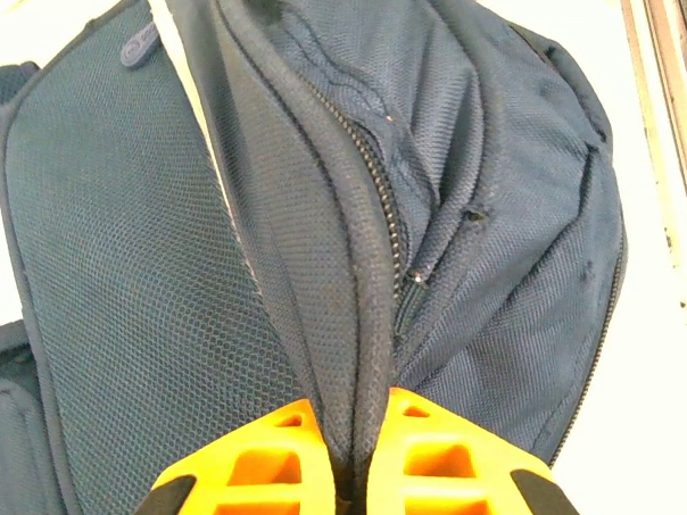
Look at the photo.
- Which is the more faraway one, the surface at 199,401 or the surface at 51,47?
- The surface at 51,47.
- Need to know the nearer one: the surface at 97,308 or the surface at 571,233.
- The surface at 571,233.
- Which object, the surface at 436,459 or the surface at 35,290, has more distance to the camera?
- The surface at 35,290.
